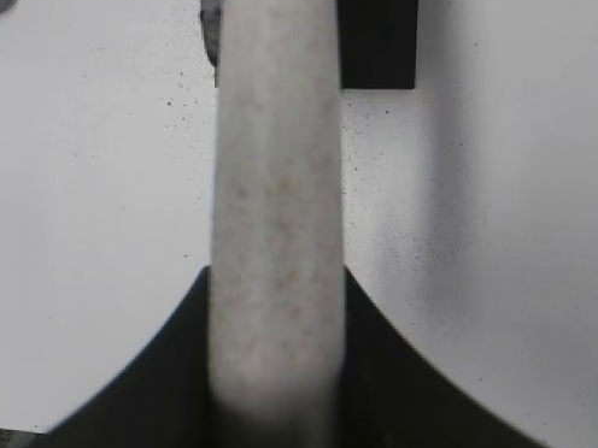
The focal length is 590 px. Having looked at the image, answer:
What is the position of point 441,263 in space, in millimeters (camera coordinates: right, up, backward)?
(57, -15, -239)

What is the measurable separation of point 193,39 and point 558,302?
178 millimetres

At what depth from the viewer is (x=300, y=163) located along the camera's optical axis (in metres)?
0.084

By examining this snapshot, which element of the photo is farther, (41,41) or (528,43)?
(41,41)

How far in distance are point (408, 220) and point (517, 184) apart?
0.043m

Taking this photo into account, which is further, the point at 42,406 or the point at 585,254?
the point at 42,406

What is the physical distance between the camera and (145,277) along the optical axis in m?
0.257

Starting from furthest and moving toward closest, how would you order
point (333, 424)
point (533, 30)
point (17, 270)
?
point (17, 270) → point (533, 30) → point (333, 424)

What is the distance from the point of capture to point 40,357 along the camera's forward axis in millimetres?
271

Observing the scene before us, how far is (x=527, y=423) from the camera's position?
0.813 feet

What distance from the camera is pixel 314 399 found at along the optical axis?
3.32 inches

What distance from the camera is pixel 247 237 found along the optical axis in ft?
0.275

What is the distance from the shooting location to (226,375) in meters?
0.085

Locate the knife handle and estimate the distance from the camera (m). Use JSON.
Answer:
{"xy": [277, 201], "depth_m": 0.083}

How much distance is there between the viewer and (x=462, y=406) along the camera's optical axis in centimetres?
7.4

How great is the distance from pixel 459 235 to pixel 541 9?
0.089 m

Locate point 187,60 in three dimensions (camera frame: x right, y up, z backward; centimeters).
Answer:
(-4.5, 6.7, -23.7)

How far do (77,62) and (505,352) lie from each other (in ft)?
0.694
